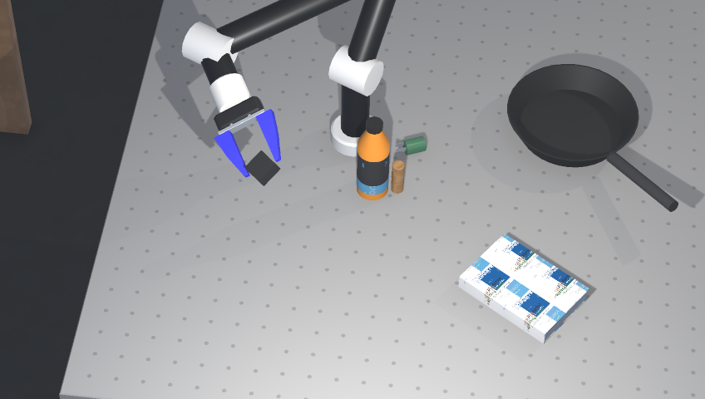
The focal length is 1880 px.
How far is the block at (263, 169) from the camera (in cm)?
306.4
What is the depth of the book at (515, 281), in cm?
320.8
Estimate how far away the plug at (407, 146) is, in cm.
342.4
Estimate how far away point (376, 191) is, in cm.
331.8
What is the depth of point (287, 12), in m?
3.18
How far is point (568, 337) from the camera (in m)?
3.15
